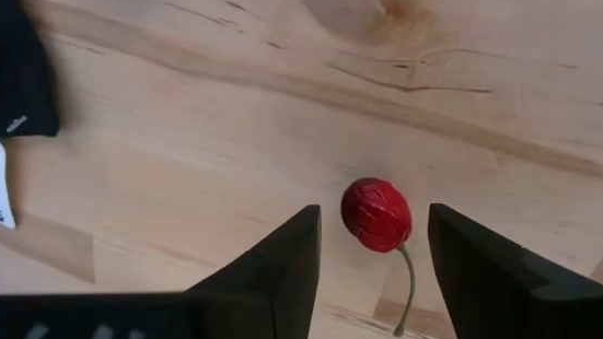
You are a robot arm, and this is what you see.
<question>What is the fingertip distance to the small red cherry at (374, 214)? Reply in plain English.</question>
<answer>The straight-line distance between the gripper tips and the small red cherry at (374, 214) is 0.2cm.</answer>
